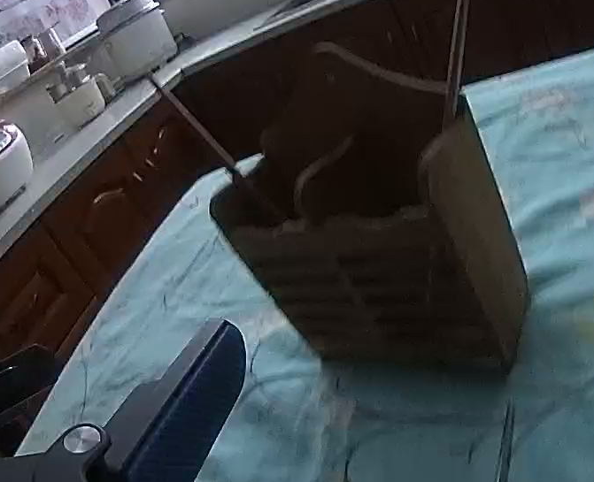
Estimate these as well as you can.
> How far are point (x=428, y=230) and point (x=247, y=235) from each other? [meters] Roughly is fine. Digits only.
0.11
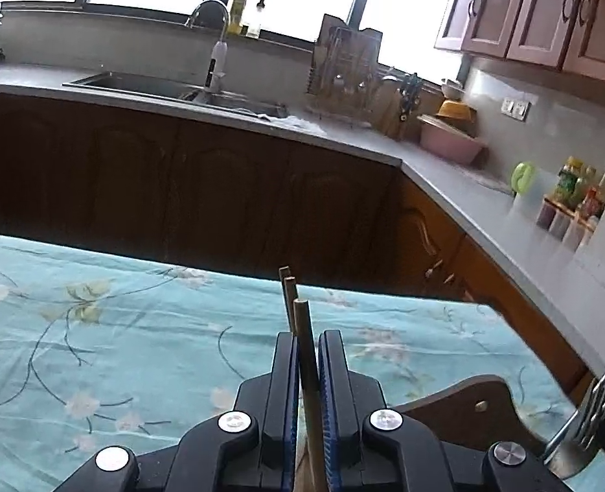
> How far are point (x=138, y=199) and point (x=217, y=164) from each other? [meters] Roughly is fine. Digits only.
0.30
